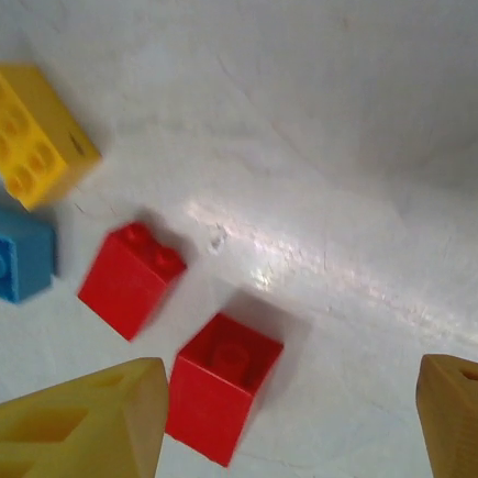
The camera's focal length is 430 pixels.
If y increases upward from the bottom of the image, is the y of the red lego at column 221, row 369 minus the y of the yellow brick at column 29, row 136 negative or positive?
1. positive 2. negative
2.
Pushing the red lego at column 221, row 369 over toward the yellow brick at column 29, row 136: right or left, camera view?
1. right 2. left
2.
A horizontal scan of the image sees the yellow brick at column 29, row 136 before the red lego at column 221, row 369. At which edge, left or right, does the scan finish?
1. right 2. left
1.
